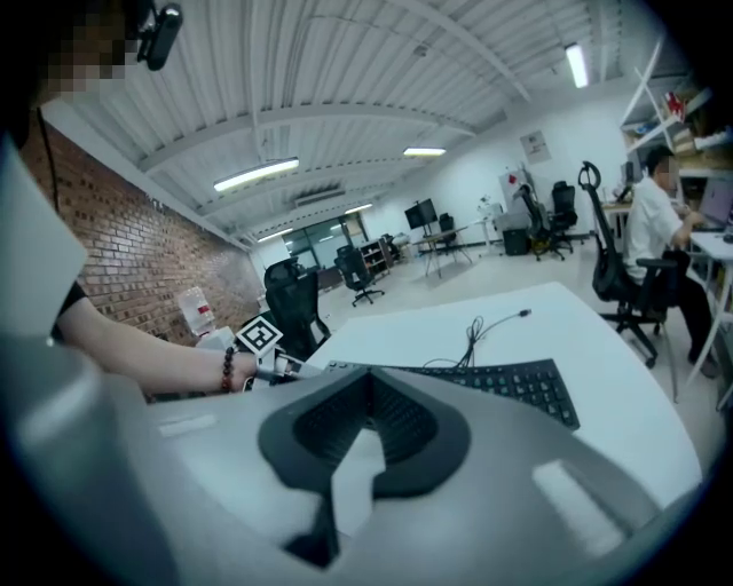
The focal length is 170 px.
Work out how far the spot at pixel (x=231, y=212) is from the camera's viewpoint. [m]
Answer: About 3.022 m from the camera.
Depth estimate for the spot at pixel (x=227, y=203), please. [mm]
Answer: 2508 mm from the camera.
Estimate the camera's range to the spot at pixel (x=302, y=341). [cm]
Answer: Somewhere near 109.1 cm.
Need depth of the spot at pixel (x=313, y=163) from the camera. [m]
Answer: About 2.827 m from the camera.
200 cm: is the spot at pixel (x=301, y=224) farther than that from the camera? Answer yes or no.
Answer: Yes
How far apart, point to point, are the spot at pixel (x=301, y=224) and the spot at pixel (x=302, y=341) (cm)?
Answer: I get 423.4 cm.
